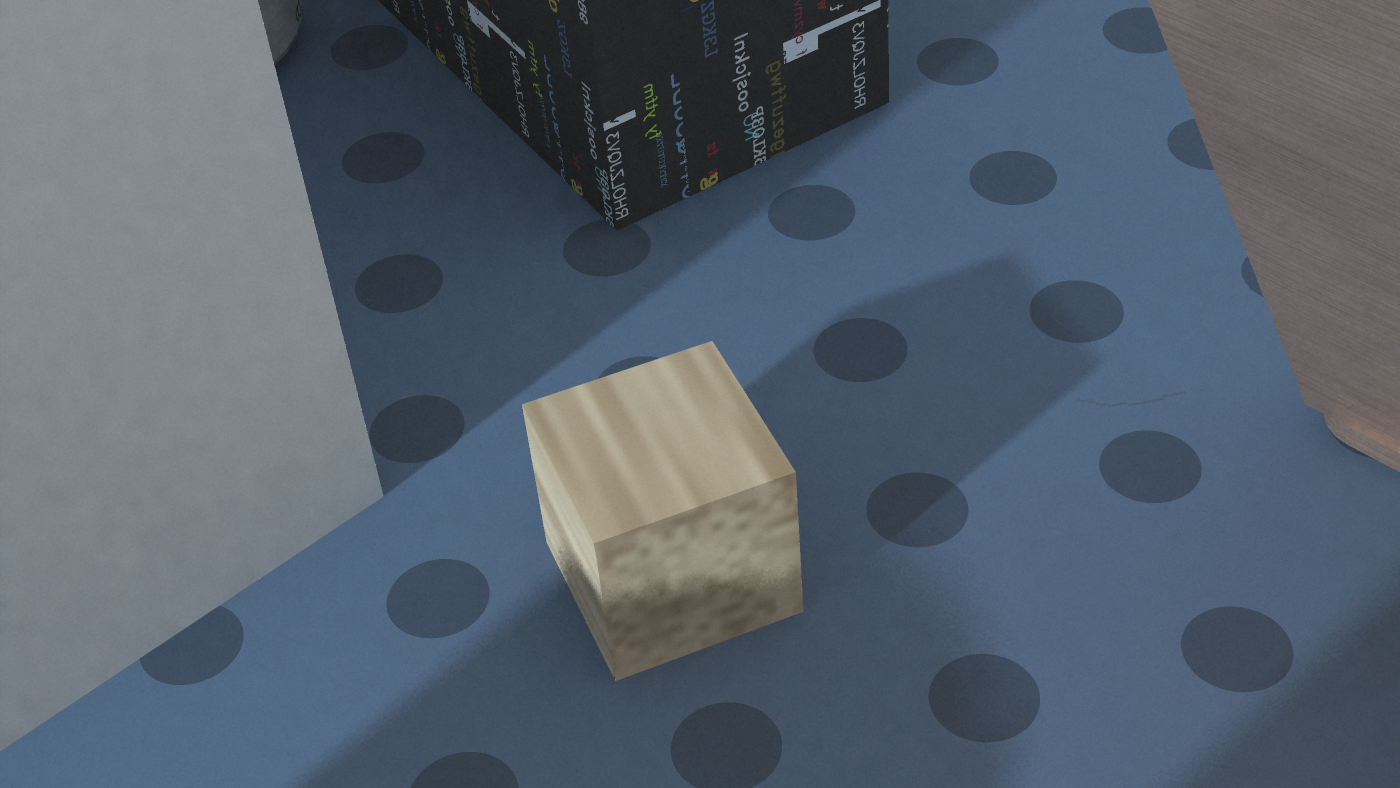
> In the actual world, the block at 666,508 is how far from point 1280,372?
12.3 centimetres or so.
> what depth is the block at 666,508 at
Its depth is about 31.4 centimetres.
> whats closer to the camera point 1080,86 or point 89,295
The closer one is point 89,295.
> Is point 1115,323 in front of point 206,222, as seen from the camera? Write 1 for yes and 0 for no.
0
